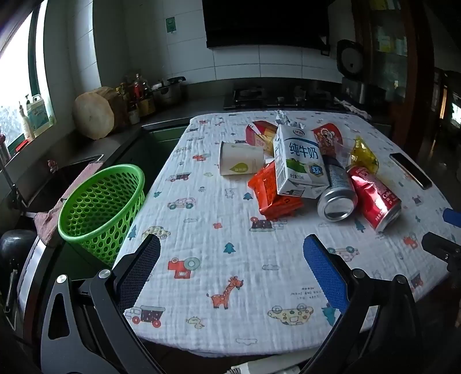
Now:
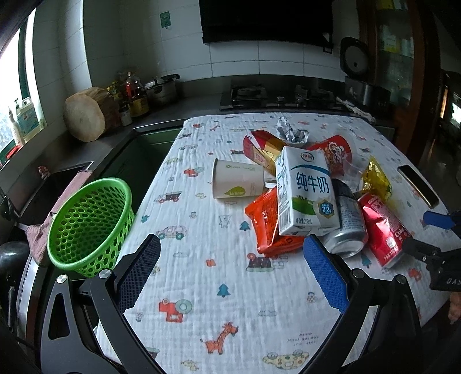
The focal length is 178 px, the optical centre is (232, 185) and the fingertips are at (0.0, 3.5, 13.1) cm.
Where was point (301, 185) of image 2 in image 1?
[293, 151]
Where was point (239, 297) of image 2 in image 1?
[244, 253]
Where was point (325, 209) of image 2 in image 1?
[314, 170]
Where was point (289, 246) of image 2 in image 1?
[288, 206]
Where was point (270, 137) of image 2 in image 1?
[269, 125]
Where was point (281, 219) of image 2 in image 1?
[278, 180]
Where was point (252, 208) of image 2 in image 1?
[254, 180]
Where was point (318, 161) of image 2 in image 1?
[309, 136]
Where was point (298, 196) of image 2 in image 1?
[291, 159]
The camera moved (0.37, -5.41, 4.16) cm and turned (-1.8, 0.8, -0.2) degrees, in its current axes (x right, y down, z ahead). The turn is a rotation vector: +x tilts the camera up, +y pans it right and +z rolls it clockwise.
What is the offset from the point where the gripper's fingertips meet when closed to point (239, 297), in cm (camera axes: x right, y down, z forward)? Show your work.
Same point in image 1: (244, 253)
Lens distortion: too large to triangulate
Depth by eye: about 18.8 cm
Right of the camera: about 1.0 cm
Down from the camera: about 13.8 cm
Offset = (right, down, depth) - fingertips = (1.0, 13.8, 18.8) - (0.0, 3.5, 13.1) = (1.0, 10.3, 5.7) cm
Between the fingers? no
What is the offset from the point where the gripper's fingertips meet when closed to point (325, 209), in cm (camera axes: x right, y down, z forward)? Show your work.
Same point in image 1: (314, 170)
Lens distortion: too large to triangulate
Depth by eye: about 17.9 cm
Right of the camera: about 10.4 cm
Down from the camera: about 2.7 cm
Offset = (right, down, depth) - fingertips = (10.4, 2.7, 17.9) - (0.0, 3.5, 13.1) = (10.4, -0.8, 4.8) cm
Between the fingers? no
